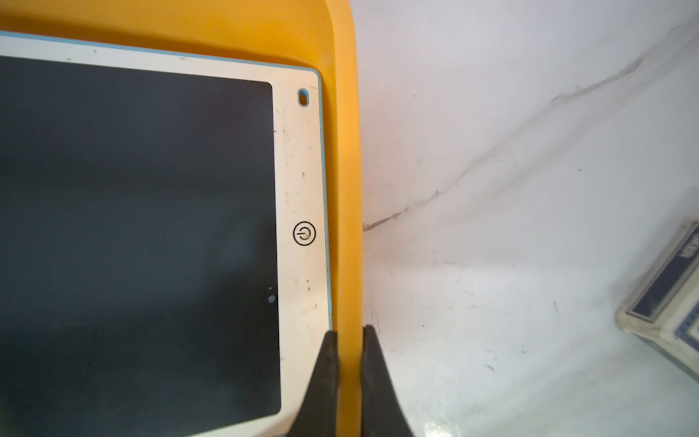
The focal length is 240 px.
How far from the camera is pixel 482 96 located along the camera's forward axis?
0.476 ft

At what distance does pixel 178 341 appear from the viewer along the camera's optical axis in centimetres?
11.3

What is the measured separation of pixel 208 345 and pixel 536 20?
0.803 ft

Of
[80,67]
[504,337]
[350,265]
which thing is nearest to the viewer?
[350,265]

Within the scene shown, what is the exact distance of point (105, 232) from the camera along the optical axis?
0.106 metres

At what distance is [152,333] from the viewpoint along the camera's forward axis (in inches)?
4.33

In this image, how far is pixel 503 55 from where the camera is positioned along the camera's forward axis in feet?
0.477

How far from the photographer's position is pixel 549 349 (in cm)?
13.1

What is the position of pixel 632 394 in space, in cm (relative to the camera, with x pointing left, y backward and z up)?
(-14.8, -12.4, -8.8)

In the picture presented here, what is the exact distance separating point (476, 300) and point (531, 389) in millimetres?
50

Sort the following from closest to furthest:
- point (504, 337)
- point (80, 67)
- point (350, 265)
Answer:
point (350, 265) → point (80, 67) → point (504, 337)

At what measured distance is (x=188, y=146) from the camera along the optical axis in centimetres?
11.6

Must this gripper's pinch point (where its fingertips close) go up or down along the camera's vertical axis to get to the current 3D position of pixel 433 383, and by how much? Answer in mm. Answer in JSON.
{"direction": "down", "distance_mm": 41}

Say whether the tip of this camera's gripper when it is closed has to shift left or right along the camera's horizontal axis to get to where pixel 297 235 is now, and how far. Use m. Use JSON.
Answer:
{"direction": "left", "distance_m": 0.023}

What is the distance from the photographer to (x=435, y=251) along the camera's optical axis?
0.469ft

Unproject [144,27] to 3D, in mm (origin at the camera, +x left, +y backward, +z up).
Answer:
(96, -119, 83)

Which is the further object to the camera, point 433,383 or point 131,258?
point 433,383

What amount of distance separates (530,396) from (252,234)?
0.550 ft

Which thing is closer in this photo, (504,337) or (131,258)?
(131,258)

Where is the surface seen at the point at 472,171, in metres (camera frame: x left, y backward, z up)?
(-0.076, -0.143, 0.021)

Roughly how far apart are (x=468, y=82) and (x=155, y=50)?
0.168 metres

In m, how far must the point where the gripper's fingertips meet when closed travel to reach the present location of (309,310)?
0.031

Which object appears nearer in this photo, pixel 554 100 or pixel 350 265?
pixel 350 265

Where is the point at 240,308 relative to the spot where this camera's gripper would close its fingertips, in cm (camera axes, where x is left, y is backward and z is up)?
(5.0, -2.4, 0.6)

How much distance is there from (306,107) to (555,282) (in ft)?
0.527

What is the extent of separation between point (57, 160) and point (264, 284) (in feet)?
0.329

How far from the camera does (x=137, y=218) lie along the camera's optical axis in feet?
0.357
